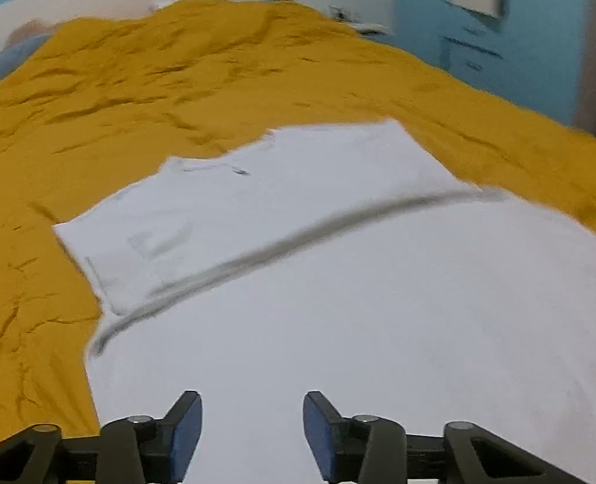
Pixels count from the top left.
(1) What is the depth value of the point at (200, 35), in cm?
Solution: 128.2 cm
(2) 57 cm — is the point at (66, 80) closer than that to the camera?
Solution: no
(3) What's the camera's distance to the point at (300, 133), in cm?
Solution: 63.4 cm
